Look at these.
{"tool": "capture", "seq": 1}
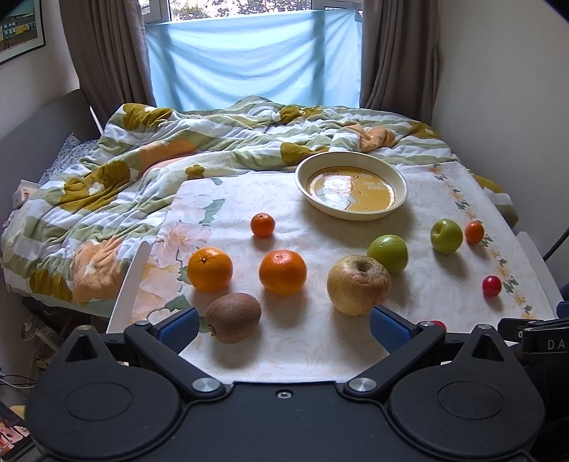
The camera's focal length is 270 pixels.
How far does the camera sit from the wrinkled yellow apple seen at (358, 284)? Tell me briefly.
It's roughly 26.0 centimeters from the lens.
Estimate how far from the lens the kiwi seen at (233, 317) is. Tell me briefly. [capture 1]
26.5 centimeters or so.
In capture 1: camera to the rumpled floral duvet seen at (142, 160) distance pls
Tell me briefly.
The rumpled floral duvet seen at (142, 160) sits about 87.5 centimeters away.
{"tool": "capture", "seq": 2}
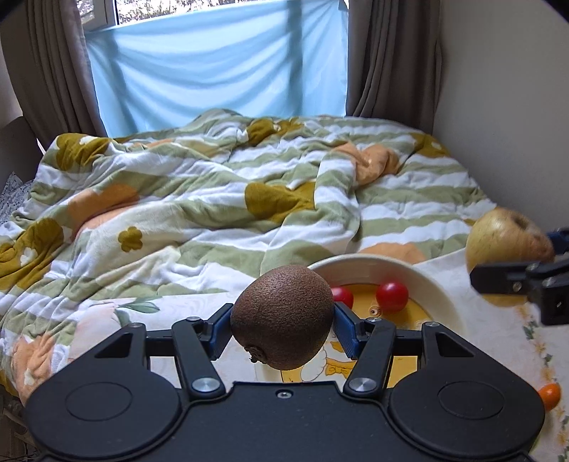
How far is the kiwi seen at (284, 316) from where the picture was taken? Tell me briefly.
Somewhere near 11.8 centimeters.
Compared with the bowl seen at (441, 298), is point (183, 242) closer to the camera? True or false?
False
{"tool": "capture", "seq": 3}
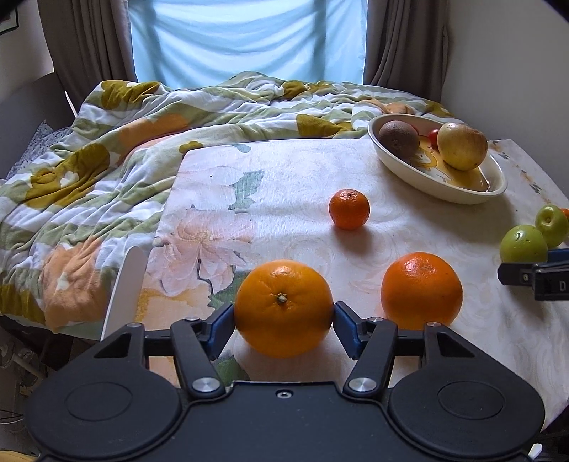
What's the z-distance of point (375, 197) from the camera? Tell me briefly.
I'd say 25.7 centimeters.
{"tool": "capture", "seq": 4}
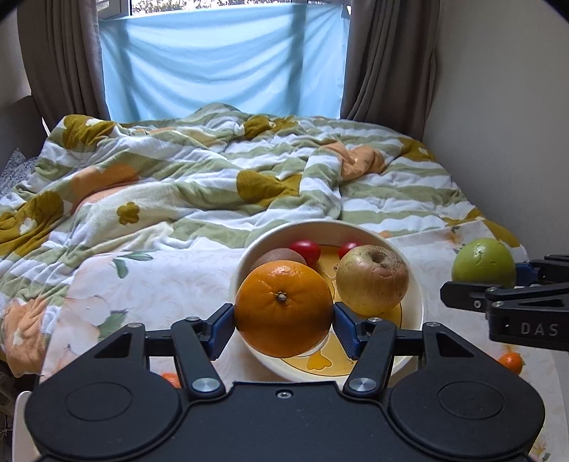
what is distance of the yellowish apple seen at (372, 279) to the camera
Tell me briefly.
Depth: 22.2 centimeters.
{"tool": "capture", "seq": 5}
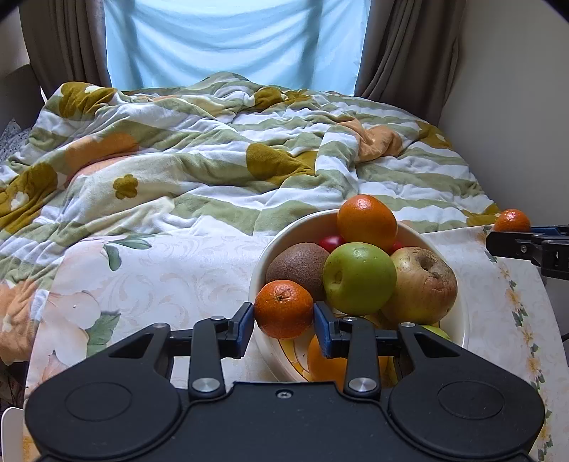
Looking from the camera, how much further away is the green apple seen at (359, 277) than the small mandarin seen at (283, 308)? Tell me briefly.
3.1 centimeters behind.
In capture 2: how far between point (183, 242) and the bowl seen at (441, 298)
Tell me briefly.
It comes to 53.6 centimeters.
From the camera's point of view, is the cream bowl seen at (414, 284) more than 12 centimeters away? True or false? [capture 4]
True
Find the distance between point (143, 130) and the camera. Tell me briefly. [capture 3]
Close to 67.7 centimeters.
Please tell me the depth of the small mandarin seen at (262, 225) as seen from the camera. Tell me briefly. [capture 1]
The small mandarin seen at (262, 225) sits about 37.9 centimeters away.
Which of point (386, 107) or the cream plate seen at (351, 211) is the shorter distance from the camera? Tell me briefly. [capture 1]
The cream plate seen at (351, 211), I think.
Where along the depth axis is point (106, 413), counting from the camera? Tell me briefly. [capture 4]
4.2 centimeters from the camera.
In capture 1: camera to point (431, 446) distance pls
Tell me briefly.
Its depth is about 3.6 centimeters.
